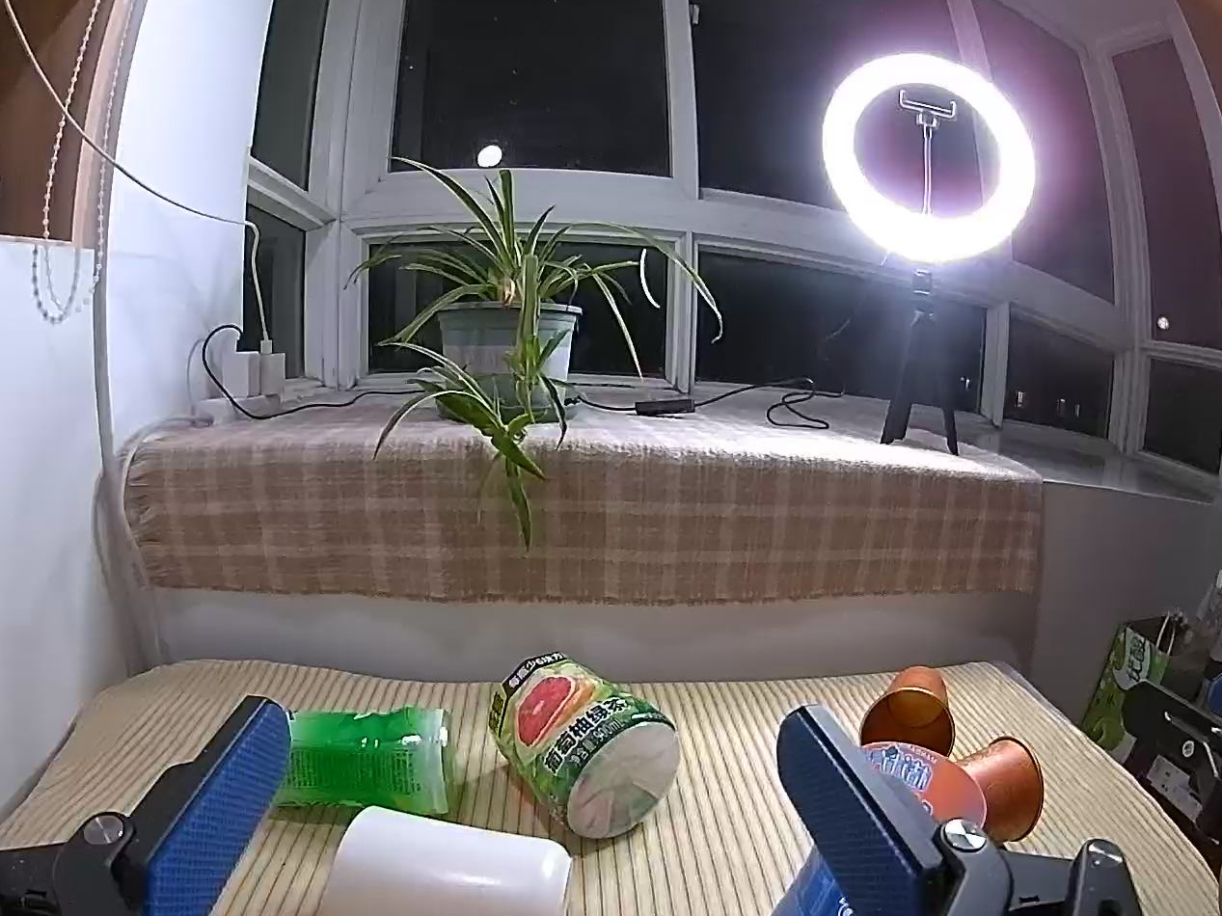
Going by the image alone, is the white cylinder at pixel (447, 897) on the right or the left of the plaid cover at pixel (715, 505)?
Left.
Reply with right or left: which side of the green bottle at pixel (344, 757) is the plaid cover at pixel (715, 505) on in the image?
Right.
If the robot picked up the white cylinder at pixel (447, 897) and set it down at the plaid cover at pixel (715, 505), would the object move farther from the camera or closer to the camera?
Farther.
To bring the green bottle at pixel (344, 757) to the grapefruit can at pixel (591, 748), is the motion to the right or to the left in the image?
Right.
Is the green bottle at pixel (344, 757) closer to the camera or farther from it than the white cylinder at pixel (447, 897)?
Farther.
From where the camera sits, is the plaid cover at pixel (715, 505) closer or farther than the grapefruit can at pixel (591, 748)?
Farther.
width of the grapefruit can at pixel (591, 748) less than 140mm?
Yep.
